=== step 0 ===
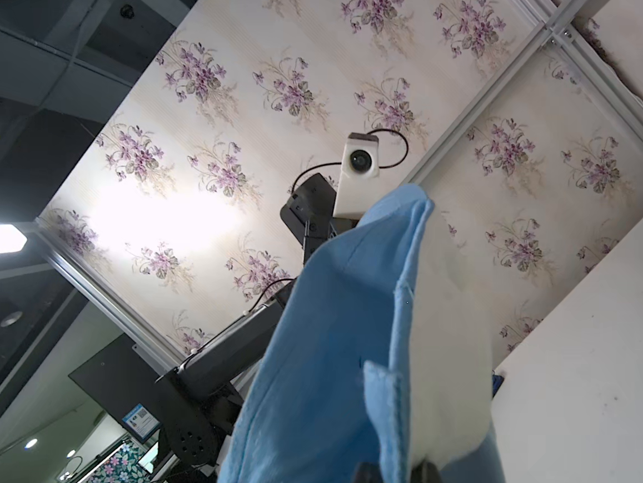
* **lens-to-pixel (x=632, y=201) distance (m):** 0.686
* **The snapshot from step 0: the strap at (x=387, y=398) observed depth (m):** 0.086
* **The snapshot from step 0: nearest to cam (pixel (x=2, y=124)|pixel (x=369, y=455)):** pixel (x=369, y=455)
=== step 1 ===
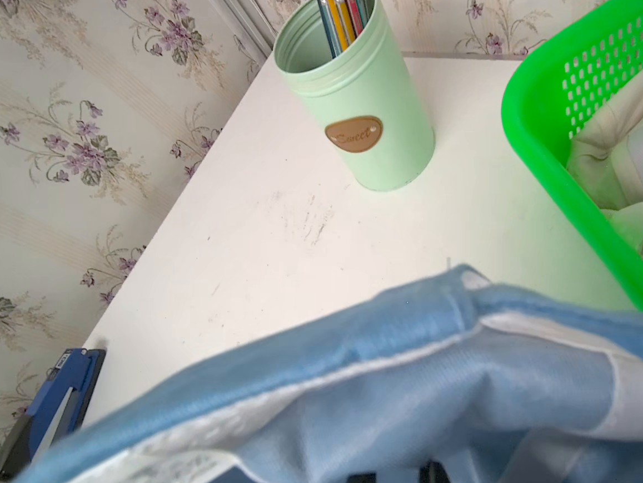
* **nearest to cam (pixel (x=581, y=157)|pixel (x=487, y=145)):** pixel (x=581, y=157)
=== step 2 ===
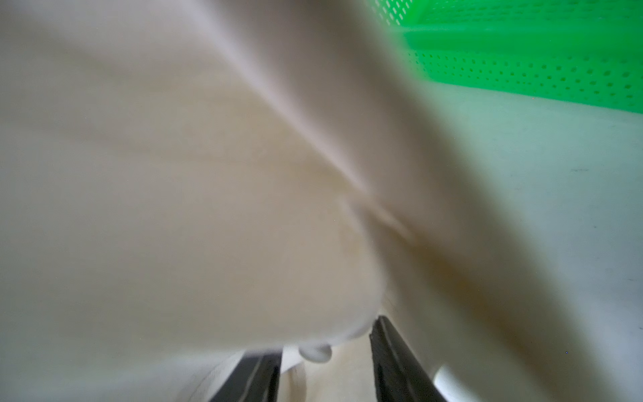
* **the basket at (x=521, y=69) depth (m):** 0.161
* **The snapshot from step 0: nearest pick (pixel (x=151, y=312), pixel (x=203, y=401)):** pixel (x=203, y=401)
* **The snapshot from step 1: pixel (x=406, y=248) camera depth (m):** 0.376
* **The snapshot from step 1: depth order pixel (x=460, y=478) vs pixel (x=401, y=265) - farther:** pixel (x=401, y=265)
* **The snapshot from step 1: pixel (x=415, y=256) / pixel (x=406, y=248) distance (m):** 0.014
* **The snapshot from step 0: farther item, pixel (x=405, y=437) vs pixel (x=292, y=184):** pixel (x=292, y=184)
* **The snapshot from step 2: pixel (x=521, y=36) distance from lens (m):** 0.129
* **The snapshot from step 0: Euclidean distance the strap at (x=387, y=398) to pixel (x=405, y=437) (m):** 0.009
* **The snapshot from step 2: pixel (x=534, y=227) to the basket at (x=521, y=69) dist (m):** 0.109
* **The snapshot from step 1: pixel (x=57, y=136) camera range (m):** 0.579
